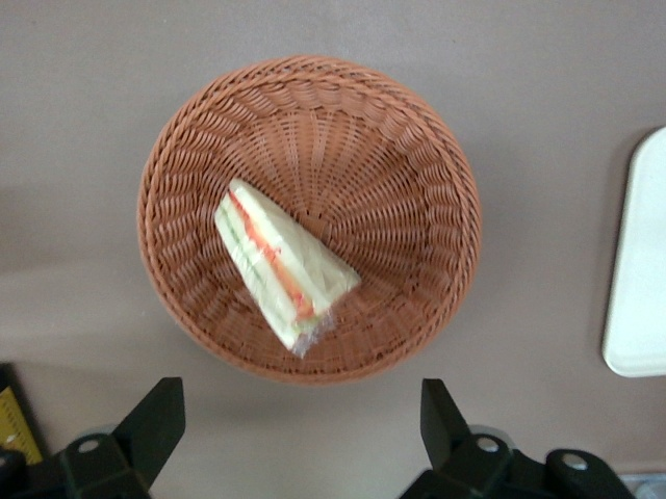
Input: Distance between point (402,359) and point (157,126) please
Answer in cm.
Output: About 31.1 centimetres.
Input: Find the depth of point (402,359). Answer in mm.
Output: Around 379 millimetres.
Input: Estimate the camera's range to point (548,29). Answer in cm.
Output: That's 33.1 centimetres.
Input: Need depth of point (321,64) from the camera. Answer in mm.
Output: That's 291 millimetres.
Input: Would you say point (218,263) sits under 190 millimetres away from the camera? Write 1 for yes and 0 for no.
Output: 0
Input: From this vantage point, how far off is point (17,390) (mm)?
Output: Around 474 millimetres.
